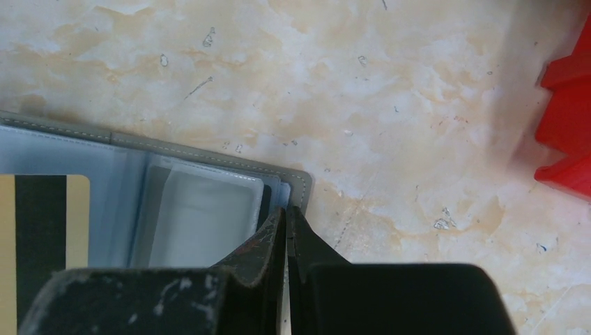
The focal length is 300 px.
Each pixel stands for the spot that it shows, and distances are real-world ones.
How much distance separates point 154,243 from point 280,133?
8.3cm

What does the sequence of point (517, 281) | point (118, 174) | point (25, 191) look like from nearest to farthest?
point (25, 191) → point (118, 174) → point (517, 281)

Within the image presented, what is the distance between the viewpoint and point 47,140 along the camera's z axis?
0.14 meters

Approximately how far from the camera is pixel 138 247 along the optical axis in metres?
0.15

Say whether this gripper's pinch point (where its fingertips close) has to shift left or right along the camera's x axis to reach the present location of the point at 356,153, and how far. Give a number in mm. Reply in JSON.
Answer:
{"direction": "right", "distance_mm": 36}

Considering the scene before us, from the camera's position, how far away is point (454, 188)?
0.526 feet

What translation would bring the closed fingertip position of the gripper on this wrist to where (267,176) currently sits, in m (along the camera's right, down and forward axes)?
(-0.010, -0.017, 0.005)

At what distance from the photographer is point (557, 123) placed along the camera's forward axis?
148 mm

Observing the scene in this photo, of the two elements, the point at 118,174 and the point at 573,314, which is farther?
the point at 573,314

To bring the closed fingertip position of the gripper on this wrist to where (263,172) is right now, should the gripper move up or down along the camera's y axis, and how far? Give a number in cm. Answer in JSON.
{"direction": "up", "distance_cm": 1.9}

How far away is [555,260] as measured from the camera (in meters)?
0.16

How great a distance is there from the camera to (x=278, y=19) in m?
0.15

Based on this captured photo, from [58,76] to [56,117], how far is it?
2.1cm

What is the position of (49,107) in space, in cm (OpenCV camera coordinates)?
(-12.5, -3.2, 15.1)

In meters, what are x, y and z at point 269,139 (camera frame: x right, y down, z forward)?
(-0.014, -0.015, 0.156)

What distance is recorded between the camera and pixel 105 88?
5.96 inches

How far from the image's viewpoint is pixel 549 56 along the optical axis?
159 mm

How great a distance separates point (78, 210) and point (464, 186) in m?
0.17

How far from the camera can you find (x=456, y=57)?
157mm

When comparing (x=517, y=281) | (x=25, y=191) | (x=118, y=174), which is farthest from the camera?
(x=517, y=281)

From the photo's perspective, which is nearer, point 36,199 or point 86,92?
point 36,199

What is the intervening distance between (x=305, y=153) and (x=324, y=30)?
0.210 ft

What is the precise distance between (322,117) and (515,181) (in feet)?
0.36

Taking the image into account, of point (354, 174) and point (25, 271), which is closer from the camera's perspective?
point (25, 271)

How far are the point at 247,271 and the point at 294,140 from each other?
93 millimetres

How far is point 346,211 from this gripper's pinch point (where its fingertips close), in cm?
3.2

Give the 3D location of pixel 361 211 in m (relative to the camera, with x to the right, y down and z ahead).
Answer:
(0.035, 0.022, 0.159)
